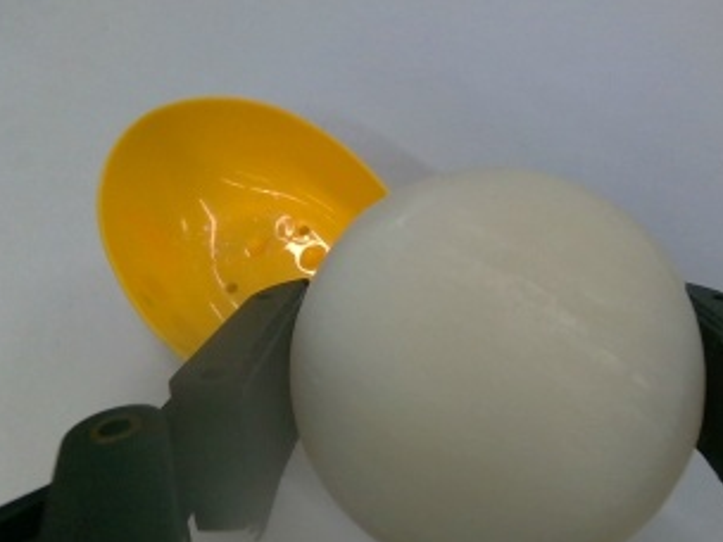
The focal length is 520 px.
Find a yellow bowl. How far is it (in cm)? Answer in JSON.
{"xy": [234, 191], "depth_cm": 18.6}
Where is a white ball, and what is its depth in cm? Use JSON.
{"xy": [500, 369], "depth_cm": 6.6}
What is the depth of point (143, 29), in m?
0.268
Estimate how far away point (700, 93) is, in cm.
22.7
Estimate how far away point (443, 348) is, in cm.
6.7
